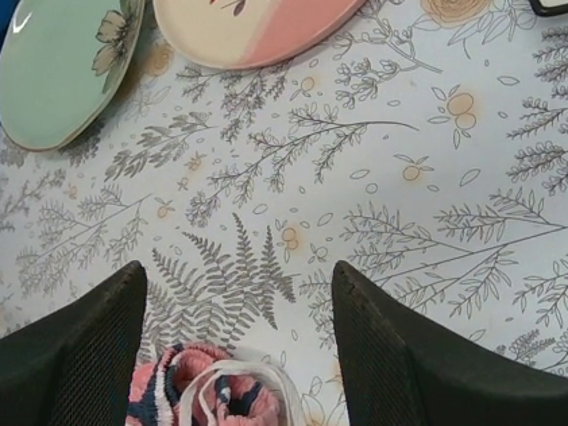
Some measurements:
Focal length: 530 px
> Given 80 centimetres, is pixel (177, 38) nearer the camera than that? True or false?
True
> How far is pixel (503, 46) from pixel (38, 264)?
About 38.0 centimetres
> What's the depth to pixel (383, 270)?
About 28.1 centimetres
